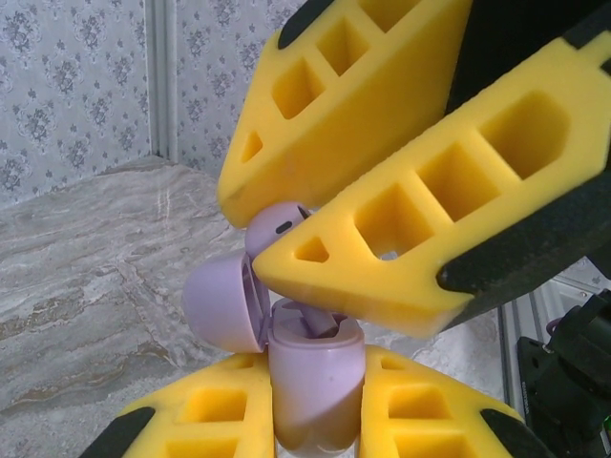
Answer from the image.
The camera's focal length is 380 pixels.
[request] Tell me the distance between the camera and the upright lavender charging case @ (317, 391).
[reply] 6.7 cm
[request] Checking: how far is the surface at (39, 246) from my camera right now?
[reply] 49.0 cm
[request] Which is at less depth: the surface at (217, 88) or the surface at (27, 147)?
[reply] the surface at (27, 147)
[request] Work out which of the surface at (476, 398) and the surface at (553, 288) is closer to the camera.
[reply] the surface at (476, 398)
[request] Do you think the surface at (54, 227) or the surface at (140, 443) is closer to the camera?
[reply] the surface at (140, 443)
[request] Tell me the distance between the upright lavender charging case @ (317, 391) and the surface at (476, 398).
[reply] 2.8 cm
